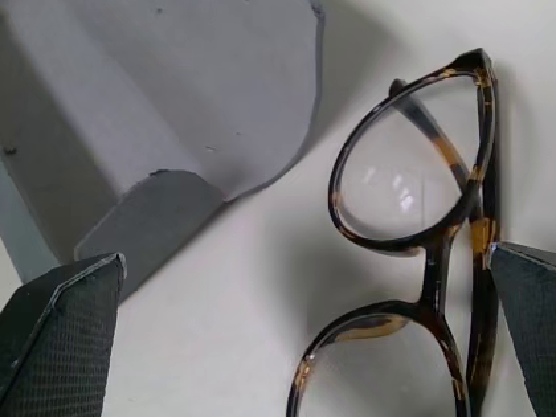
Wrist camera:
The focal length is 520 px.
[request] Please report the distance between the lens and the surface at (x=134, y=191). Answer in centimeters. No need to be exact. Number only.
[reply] 13
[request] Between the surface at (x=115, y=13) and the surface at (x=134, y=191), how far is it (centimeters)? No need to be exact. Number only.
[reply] 11
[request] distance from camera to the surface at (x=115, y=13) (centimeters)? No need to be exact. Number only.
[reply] 21
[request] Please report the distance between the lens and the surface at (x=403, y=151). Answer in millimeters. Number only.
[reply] 152
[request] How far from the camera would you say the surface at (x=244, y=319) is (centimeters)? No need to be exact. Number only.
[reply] 15
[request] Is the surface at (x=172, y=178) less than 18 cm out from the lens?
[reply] yes
